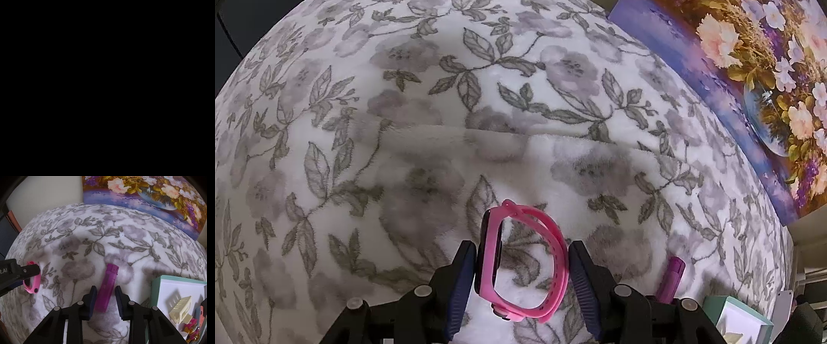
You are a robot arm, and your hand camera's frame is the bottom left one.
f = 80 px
**Grasp planning: width of the purple lighter at x=107, y=287, in centimeters? Answer in a sentence.**
From the image, the width of the purple lighter at x=107, y=287 is estimated at 1.9 centimeters.

**Give me the range from the camera to the purple lighter at x=107, y=287. I need it in centimeters. Answer in a sentence.**
The purple lighter at x=107, y=287 sits 11.8 centimeters from the camera.

